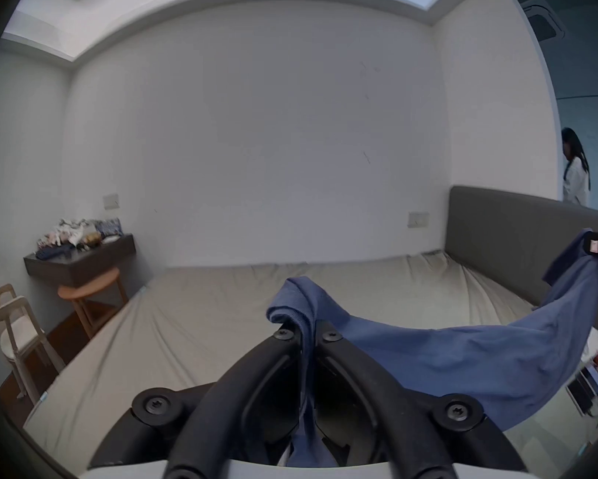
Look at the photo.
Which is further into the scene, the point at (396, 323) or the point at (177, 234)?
The point at (177, 234).
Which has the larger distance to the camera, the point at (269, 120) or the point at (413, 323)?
The point at (269, 120).
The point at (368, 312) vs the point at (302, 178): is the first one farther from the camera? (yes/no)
No.
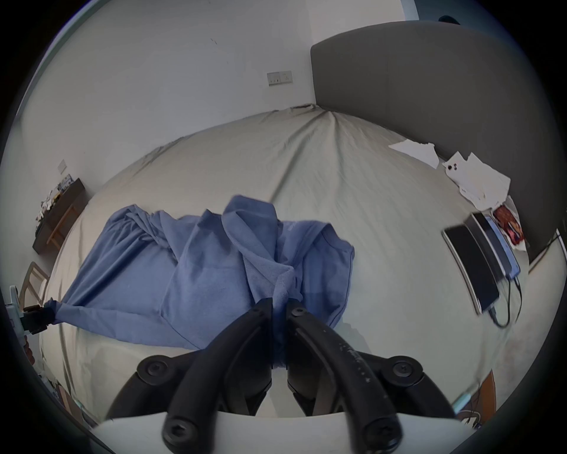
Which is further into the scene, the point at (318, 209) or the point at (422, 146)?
The point at (422, 146).
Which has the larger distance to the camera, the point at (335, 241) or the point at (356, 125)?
The point at (356, 125).
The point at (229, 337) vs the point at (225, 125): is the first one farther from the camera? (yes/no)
No.
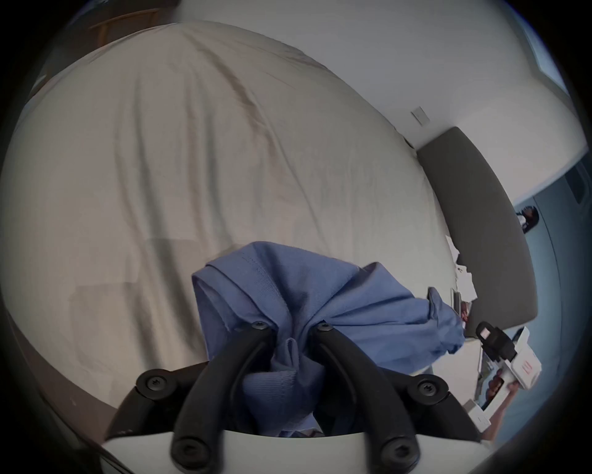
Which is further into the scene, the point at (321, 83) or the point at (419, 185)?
The point at (419, 185).
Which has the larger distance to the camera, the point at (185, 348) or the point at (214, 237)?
The point at (214, 237).
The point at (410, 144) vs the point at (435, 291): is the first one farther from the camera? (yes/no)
Yes.
